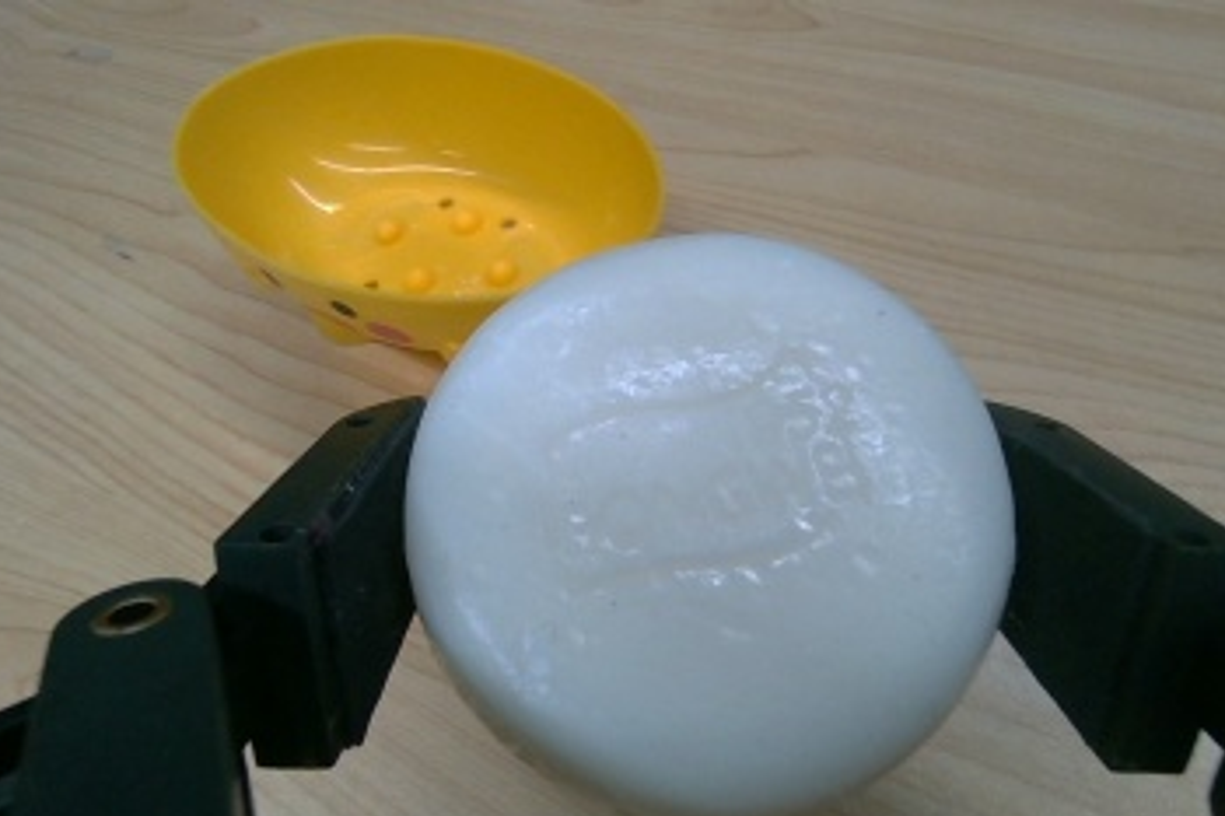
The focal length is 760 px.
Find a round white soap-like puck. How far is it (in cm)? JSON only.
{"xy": [708, 492], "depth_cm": 7.3}
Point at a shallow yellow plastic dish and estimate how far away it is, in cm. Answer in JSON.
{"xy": [411, 169], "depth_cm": 20.4}
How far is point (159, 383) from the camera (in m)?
0.215
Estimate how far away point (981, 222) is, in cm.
21.0
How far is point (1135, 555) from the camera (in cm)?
7.0
